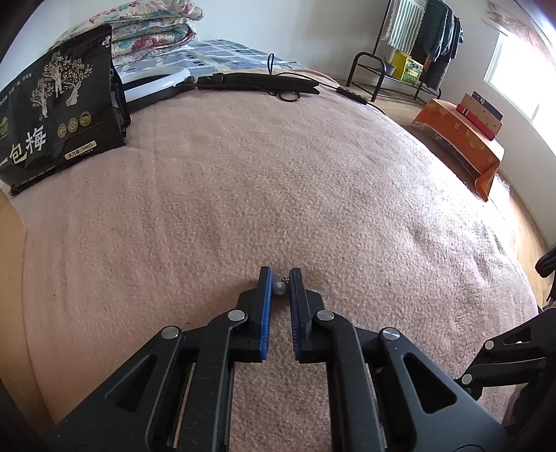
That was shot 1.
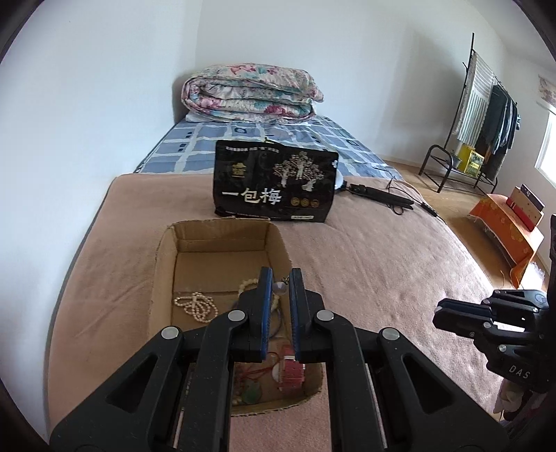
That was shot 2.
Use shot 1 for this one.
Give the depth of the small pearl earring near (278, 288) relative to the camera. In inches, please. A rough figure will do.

About 5 inches

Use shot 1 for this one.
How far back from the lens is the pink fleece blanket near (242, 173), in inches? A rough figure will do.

About 7 inches

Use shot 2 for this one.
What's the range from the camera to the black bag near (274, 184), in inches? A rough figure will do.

About 16 inches

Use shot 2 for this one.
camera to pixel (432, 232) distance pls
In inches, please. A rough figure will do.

About 19 inches

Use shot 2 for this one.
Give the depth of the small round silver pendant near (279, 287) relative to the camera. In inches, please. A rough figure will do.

About 5 inches

